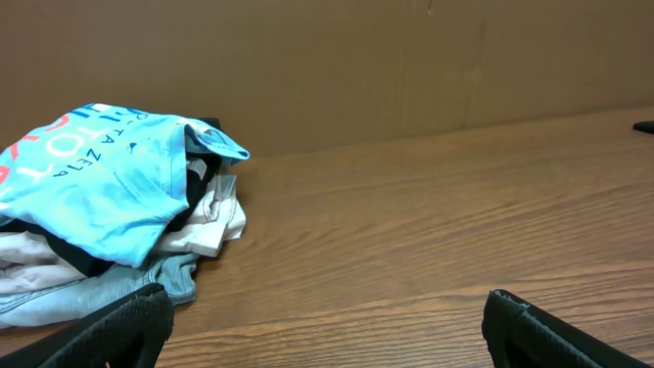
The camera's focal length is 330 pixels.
How far ahead of the fingertips, along the gripper's axis, is the blue T-shirt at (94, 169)? Give it in inches.
=> 9.8 in.
Which way is the blue T-shirt from the gripper, left or right?
=> Left, I think.
